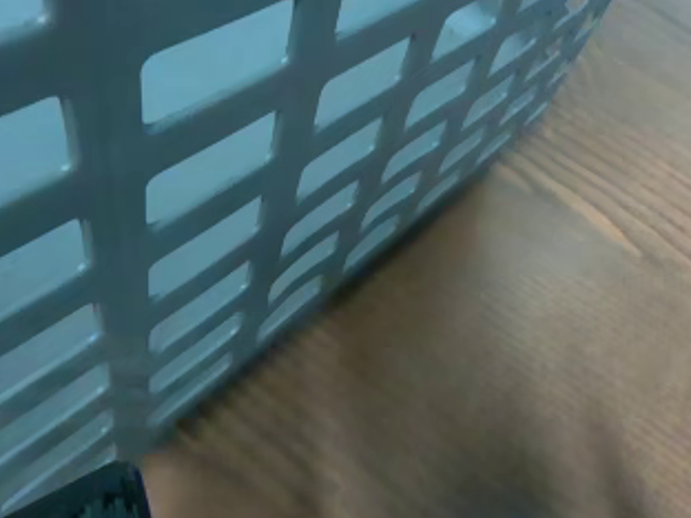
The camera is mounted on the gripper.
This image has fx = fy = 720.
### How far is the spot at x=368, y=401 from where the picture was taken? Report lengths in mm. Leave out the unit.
252

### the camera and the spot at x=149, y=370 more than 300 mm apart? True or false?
False.

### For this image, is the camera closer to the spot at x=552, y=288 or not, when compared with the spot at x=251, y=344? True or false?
False.

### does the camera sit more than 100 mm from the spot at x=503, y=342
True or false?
True.

